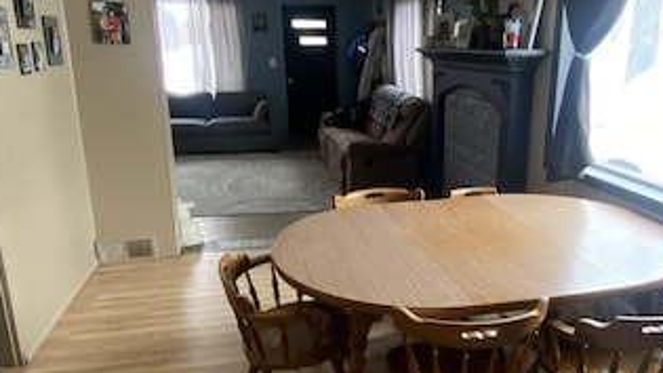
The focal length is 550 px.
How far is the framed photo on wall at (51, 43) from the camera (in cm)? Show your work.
Endpoints: (49, 15), (55, 65)
Actual span ~ 30.0 cm
Span in the image = sqrt((55 - 49)**2 + (65 - 15)**2) = 50 px
Depth = focal length * actual span / span in the image = 550 * 30.0 / 50 = 330.0 cm
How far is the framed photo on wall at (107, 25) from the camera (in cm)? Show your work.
Endpoints: (109, 0), (109, 45)
Actual span ~ 29.1 cm
Span in the image = 45 - 0 = 45 px
Depth = focal length * actual span / span in the image = 550 * 29.1 / 45 = 355.7 cm
